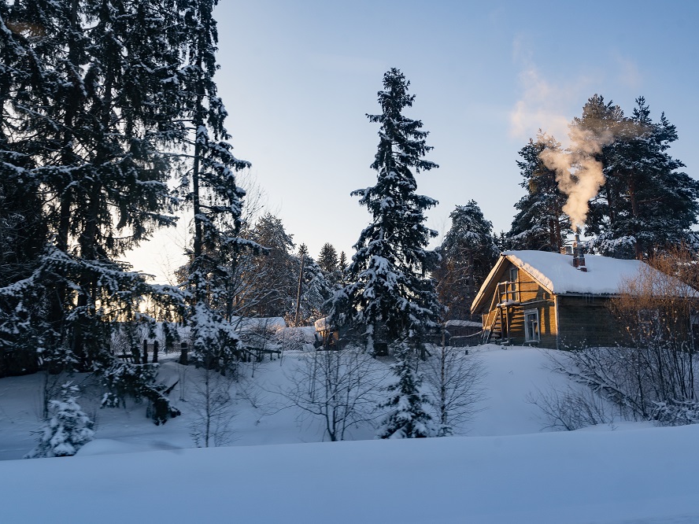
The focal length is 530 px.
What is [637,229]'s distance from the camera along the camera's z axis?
38.3 m

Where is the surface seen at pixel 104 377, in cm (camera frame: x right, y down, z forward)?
(-770, 362, 1685)

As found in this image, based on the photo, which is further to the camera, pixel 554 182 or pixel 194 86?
pixel 554 182

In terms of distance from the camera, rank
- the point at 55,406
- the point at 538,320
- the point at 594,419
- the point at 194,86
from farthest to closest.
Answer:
the point at 538,320, the point at 194,86, the point at 594,419, the point at 55,406

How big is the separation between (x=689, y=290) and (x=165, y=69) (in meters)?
21.4

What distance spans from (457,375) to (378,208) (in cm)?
1158

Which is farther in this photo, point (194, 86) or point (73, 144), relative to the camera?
point (194, 86)

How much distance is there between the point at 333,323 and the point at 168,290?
9349 mm

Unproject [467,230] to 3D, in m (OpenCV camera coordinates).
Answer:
(10.41, -2.82, 46.54)

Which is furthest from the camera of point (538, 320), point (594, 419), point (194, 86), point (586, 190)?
point (586, 190)

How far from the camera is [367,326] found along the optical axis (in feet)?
80.7

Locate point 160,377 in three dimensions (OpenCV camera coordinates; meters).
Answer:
(-7.27, 4.43, 20.54)

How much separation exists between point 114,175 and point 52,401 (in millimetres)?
8654

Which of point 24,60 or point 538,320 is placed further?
point 538,320

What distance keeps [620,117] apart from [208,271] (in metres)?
35.3

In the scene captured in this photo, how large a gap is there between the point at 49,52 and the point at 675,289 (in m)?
24.2

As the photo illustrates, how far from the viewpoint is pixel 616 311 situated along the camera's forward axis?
2317 cm

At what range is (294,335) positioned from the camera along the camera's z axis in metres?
35.9

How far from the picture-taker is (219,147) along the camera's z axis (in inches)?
856

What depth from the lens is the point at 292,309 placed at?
58.2 metres

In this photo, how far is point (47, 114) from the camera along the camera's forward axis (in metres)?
18.0

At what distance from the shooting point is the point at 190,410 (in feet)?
59.9

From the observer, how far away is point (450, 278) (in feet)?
94.1
